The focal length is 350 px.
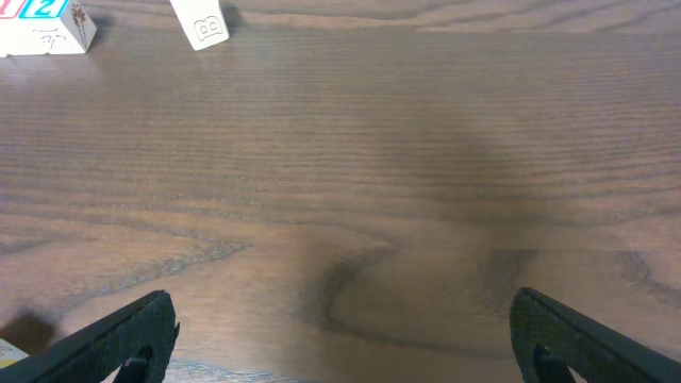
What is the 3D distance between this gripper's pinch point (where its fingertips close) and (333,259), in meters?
0.10

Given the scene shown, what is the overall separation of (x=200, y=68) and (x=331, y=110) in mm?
106

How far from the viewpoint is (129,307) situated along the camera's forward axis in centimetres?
8.0

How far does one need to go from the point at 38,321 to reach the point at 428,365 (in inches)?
7.75

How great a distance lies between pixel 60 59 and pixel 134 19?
6.4cm

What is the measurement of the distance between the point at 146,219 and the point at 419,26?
0.25m

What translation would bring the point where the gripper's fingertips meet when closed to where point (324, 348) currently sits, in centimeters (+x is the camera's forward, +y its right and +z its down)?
(7.4, -0.6, 4.3)

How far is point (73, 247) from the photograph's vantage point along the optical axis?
0.632 ft

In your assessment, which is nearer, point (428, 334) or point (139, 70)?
point (428, 334)

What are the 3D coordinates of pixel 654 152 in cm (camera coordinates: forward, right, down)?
(22.1, 20.5, -2.4)

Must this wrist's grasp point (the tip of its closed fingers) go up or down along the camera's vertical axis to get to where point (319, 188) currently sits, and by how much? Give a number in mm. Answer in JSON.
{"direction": "up", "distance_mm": 36}

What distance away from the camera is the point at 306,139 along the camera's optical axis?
22.6 centimetres

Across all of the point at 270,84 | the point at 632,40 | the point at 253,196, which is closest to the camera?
the point at 253,196

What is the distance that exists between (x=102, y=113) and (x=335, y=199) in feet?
0.57

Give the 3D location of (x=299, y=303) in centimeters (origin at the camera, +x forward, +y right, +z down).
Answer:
(17.8, -2.0, 5.9)

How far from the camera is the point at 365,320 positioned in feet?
0.57

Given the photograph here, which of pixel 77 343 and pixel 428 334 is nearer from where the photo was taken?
pixel 77 343

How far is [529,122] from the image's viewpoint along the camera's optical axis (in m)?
0.23

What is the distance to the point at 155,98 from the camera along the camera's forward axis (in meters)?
0.24

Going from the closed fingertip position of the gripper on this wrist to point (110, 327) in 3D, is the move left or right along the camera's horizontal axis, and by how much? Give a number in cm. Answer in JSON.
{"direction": "left", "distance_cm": 4.8}

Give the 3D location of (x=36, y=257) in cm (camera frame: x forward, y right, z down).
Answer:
(19.0, -16.7, 3.8)

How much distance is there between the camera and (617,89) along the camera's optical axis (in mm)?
246

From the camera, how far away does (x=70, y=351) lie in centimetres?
6.3

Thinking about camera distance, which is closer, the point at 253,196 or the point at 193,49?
the point at 253,196

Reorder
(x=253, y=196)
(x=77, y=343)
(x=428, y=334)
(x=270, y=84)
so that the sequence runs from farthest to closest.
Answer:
(x=270, y=84), (x=253, y=196), (x=428, y=334), (x=77, y=343)

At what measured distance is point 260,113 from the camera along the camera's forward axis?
237 millimetres

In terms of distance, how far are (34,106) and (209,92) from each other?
0.12m
